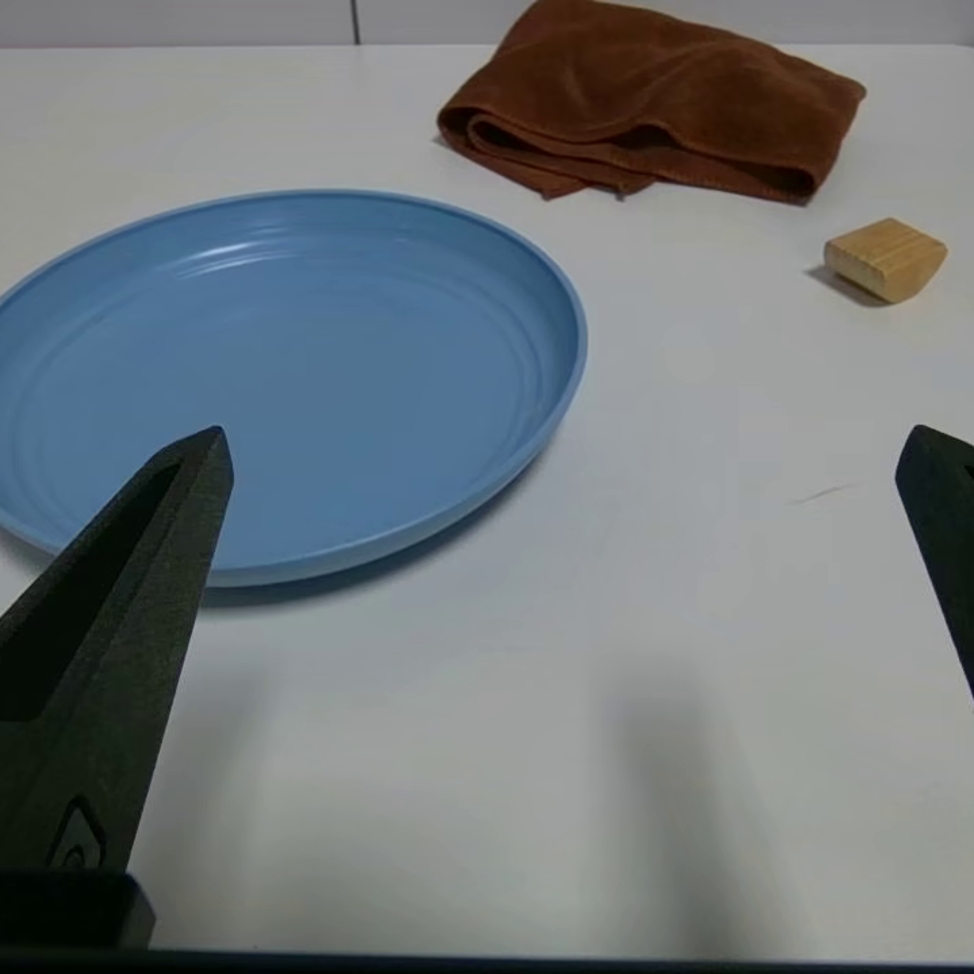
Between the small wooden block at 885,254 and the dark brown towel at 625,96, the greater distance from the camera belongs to the dark brown towel.
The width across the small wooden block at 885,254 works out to 1.4 in.
